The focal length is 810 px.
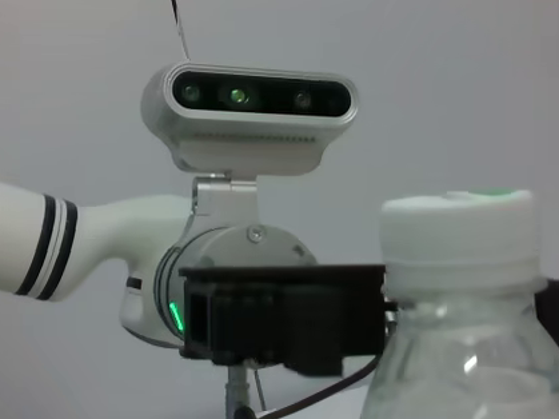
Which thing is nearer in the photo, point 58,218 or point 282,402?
point 58,218

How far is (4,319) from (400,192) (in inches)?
16.22

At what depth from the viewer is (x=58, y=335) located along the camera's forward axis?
0.796 meters

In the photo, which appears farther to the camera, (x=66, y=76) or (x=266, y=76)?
(x=66, y=76)

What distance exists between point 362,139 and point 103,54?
0.871 ft

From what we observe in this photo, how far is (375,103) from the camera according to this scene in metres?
0.814

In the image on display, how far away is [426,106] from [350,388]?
0.987ft

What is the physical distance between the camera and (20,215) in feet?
1.528

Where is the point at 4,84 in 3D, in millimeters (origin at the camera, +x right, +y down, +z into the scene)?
(-256, -116, 764)

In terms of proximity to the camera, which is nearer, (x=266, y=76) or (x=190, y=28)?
(x=266, y=76)

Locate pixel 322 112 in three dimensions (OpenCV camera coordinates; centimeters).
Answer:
(2.1, -4.7, 39.6)

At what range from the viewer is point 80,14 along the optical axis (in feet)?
2.516

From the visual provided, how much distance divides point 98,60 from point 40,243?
0.348 m

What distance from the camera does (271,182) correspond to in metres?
0.817

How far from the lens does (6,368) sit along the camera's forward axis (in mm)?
790

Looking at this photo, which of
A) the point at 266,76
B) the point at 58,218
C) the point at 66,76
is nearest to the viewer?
the point at 266,76

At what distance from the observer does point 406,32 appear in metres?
0.809

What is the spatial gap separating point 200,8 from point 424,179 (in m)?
0.281

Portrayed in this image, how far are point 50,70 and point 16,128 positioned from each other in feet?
0.209

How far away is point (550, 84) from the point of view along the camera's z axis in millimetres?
832

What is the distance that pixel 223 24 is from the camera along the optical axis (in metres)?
0.788

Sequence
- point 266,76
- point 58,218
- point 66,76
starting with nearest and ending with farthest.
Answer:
point 266,76 < point 58,218 < point 66,76

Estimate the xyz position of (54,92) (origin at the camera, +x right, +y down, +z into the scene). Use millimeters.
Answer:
(-213, -110, 771)
